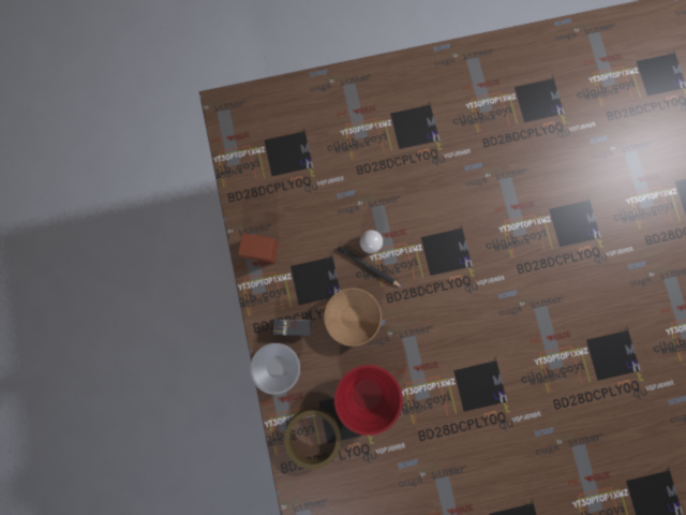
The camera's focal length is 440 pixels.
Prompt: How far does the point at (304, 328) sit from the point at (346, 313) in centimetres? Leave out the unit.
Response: 7.8

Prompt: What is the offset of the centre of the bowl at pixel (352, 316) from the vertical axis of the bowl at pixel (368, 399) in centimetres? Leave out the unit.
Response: 13.3

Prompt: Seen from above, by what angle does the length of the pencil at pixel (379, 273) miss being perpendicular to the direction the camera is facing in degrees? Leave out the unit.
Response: 32

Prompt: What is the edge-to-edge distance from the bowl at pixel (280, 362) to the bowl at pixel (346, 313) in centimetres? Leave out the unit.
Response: 6.5

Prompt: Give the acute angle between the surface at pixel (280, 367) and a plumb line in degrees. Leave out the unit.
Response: 90

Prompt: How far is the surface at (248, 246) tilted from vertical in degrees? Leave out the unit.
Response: 90

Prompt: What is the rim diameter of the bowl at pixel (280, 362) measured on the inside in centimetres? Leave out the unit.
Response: 7.6

